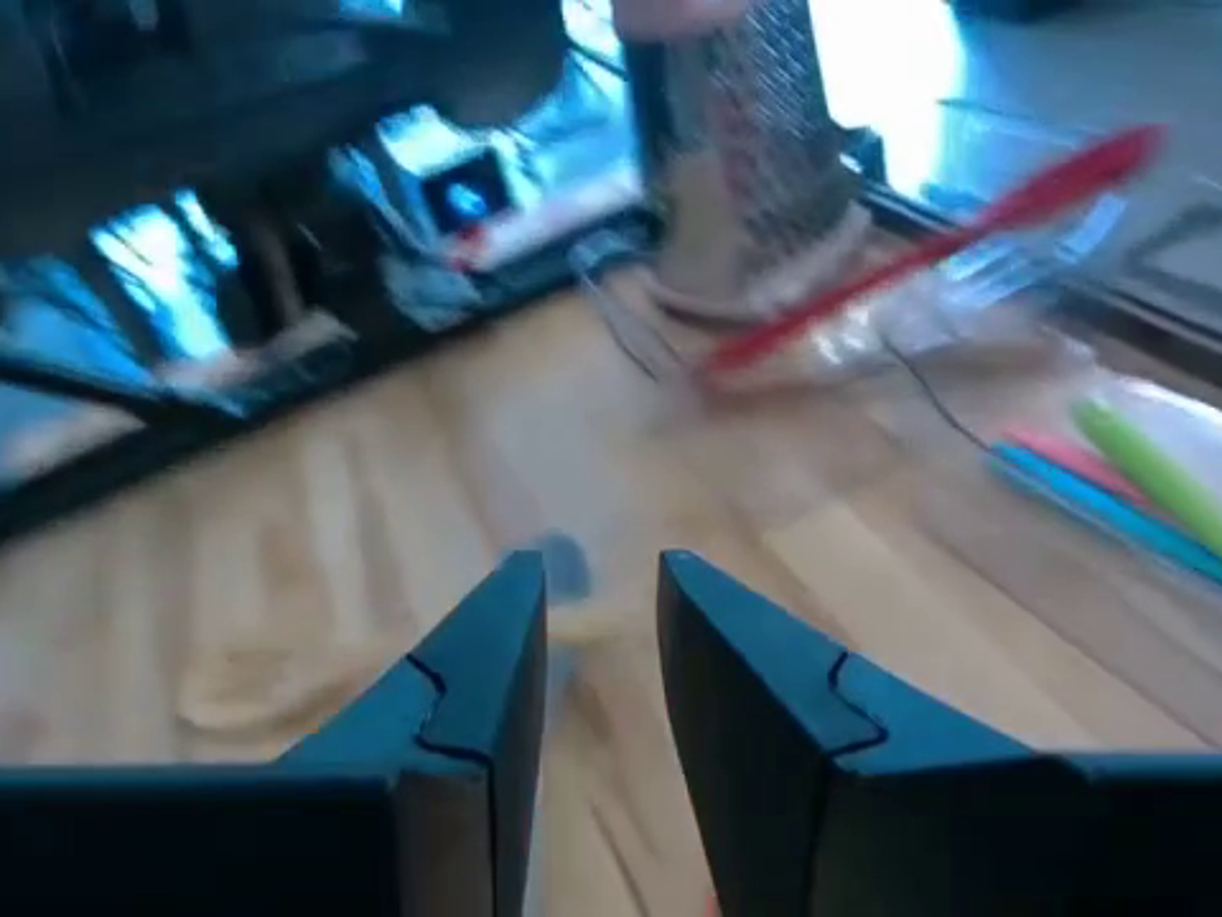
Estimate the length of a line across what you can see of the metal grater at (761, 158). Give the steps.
Actual size ≈ 12.4 cm
Edges: (646, 175), (840, 148)
Size in pixels = sqrt((840 - 646)^2 + (175 - 148)^2) = 196 px
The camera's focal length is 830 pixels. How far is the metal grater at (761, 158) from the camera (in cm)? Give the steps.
Depth = focal length * actual size / size in pixels = 830 * 12.4 / 196 = 52.5 cm
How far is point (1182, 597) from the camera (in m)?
0.326
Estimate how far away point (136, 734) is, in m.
0.441
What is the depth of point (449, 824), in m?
0.041
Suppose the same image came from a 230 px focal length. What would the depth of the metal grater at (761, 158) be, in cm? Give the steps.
Depth = focal length * actual size / size in pixels = 230 * 12.4 / 196 = 14.6 cm
